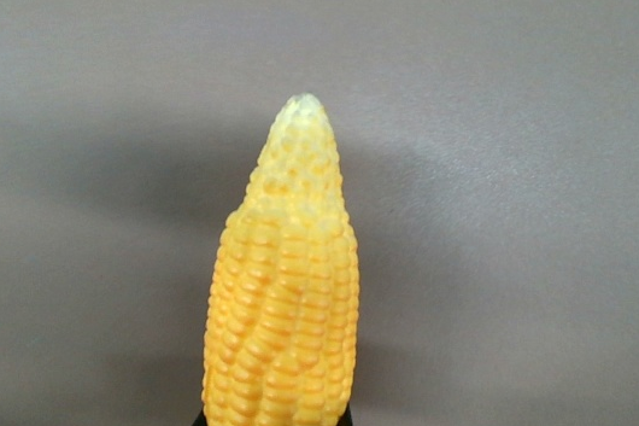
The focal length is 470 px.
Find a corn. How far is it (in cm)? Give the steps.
Position in the image: (279, 354)
Opposite edges: (209, 312), (355, 319)
Span in the image = √((355 − 209)² + (319 − 312)²) = 146 px
Physical span ≈ 3.9 cm
Depth = focal length × physical span ÷ span in the image = 470 × 3.9 ÷ 146 = 12.6 cm
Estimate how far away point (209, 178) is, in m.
0.180
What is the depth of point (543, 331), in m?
0.180
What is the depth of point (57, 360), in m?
0.197
